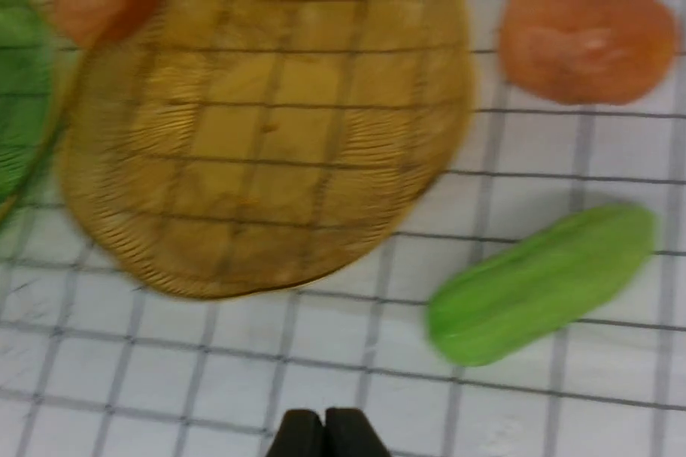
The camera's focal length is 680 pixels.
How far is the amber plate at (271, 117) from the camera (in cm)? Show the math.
Actual size ≈ 24.7 cm
Edge pixels: (61, 149), (456, 149)
Apparent size = 456 - 61 = 395 px
Distance from the camera = focal length × actual size / apparent size = 680 × 24.7 / 395 = 42.5 cm
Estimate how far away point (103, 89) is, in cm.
46.3
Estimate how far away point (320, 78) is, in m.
0.439
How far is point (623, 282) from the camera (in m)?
0.336
